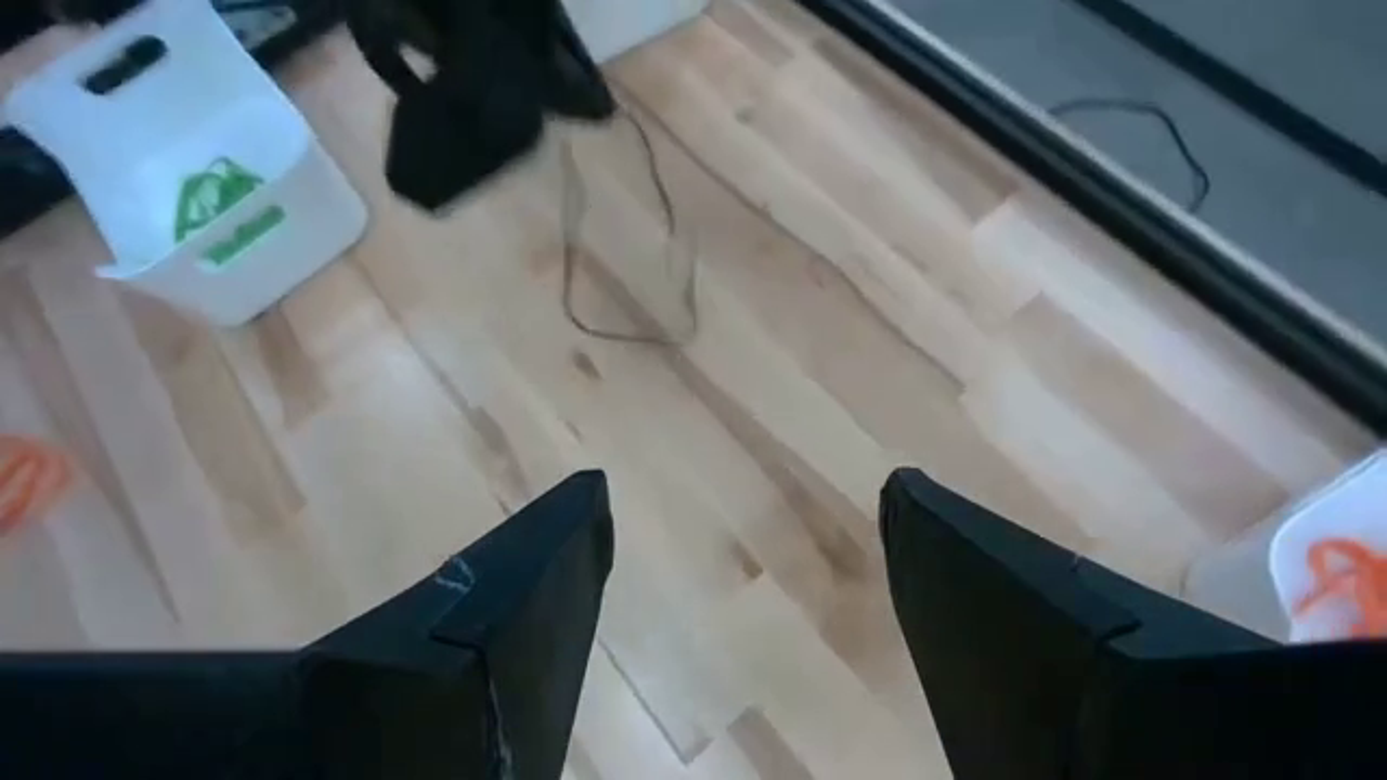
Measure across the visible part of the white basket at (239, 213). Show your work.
Real span ≈ 14.8 cm
Edge pixels: (100, 226), (284, 95)
Apparent span = √((284 − 100)² + (226 − 95)²) = 226 px
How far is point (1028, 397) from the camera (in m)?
0.372
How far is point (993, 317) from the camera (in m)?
0.391
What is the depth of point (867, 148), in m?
0.443
